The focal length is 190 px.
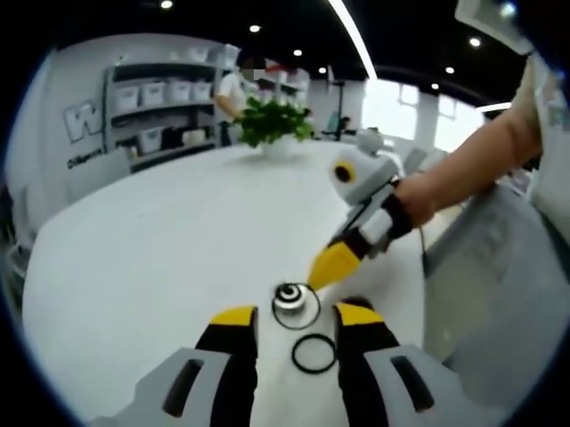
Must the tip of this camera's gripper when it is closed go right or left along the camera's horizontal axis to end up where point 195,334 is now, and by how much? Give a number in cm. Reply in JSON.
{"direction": "left", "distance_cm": 10.9}

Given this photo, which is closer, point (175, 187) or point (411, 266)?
point (411, 266)

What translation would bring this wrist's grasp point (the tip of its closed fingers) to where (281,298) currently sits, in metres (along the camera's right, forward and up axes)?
(-0.015, 0.079, -0.029)

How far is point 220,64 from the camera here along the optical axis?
65.00 inches

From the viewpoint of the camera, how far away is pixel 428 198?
19.5 cm

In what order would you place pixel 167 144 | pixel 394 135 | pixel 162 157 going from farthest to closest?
pixel 394 135 > pixel 162 157 > pixel 167 144

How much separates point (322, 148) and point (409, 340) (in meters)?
1.28

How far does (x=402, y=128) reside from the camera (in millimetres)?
3769

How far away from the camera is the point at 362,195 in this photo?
0.21 m

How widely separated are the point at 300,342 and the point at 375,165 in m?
0.20

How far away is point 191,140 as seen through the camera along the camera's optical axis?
1985 mm

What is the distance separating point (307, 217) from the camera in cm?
39.3

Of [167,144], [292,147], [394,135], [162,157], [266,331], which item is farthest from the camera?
[394,135]

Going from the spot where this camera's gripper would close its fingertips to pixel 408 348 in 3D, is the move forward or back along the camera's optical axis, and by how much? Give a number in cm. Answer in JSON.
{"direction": "back", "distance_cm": 6.3}

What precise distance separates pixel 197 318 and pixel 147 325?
71mm

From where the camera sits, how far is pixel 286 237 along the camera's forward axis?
0.33 meters

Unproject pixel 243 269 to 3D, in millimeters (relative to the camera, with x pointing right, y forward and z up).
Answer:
(-69, 256, -71)

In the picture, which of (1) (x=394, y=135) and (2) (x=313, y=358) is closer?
(2) (x=313, y=358)

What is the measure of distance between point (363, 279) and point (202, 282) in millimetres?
224

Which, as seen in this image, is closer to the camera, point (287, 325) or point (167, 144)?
point (287, 325)

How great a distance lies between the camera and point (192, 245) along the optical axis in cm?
29.3

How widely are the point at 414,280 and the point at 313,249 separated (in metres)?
0.17

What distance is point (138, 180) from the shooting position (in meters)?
0.62

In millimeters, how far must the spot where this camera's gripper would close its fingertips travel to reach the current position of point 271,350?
87

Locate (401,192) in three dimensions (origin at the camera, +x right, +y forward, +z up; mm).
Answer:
(130, 198, 31)

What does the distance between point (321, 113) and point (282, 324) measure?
5.13 metres

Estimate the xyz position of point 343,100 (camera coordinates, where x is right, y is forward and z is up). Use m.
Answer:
(1.341, 4.136, 3.110)
